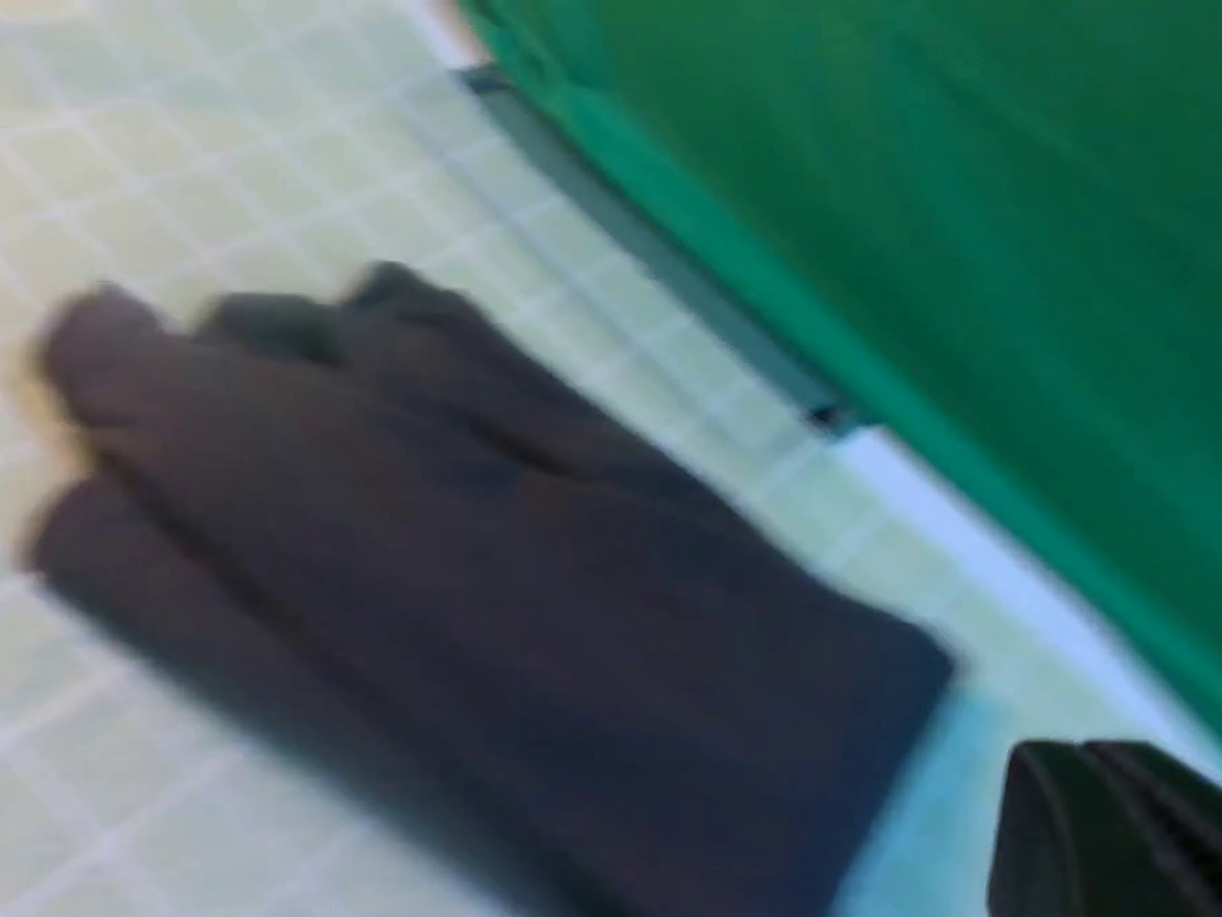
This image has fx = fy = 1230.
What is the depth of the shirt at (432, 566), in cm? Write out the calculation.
Real span ~ 39.3 cm
Edges: (59, 312), (856, 855)
Span in the image = sqrt((856 - 59)**2 + (855 - 312)**2) = 964 px
Depth = focal length * real span / span in the image = 1230 * 39.3 / 964 = 50.1 cm
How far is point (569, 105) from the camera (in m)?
0.740
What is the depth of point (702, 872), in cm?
40.7
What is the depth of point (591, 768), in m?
0.416
